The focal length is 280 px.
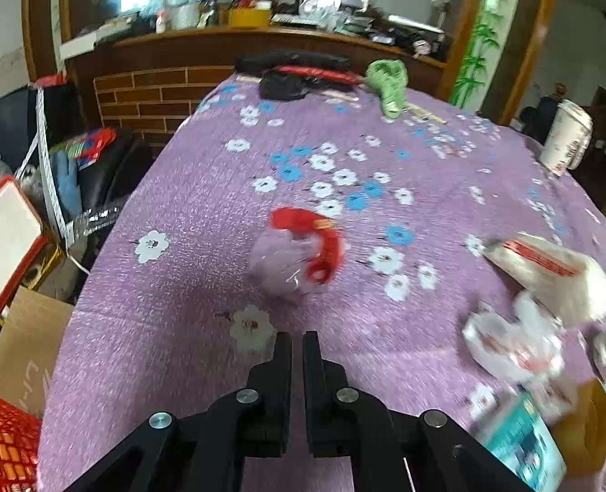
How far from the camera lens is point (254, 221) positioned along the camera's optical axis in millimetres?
191

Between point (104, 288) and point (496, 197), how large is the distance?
1.292 feet

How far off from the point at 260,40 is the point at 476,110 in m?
0.78

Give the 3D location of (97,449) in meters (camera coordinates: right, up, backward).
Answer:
(-0.096, -0.092, -0.077)

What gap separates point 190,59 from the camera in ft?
1.93

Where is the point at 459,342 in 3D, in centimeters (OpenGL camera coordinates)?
(9.9, -5.8, -14.9)

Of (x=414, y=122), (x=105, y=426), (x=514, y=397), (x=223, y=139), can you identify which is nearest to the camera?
(x=105, y=426)

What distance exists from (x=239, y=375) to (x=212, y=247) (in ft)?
0.27

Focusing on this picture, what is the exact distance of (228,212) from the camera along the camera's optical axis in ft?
0.63

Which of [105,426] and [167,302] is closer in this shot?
[105,426]

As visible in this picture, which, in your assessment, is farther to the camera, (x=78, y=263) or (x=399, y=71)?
(x=78, y=263)

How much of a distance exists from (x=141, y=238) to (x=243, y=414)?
0.14 meters

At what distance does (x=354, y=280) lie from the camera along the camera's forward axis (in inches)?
6.68

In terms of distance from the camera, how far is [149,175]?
21.6 centimetres

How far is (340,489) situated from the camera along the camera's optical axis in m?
0.09

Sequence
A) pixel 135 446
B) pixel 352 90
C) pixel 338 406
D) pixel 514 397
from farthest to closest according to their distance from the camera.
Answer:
pixel 352 90, pixel 514 397, pixel 338 406, pixel 135 446

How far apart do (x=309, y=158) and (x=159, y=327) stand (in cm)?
19.7

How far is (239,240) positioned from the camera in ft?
0.58

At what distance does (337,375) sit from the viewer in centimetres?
8.5

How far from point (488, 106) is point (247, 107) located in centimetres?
90.6

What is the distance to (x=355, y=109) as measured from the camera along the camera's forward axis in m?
0.38

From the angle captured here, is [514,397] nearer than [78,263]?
Yes

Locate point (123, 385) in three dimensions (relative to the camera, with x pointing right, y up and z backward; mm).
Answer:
(-87, -66, -103)
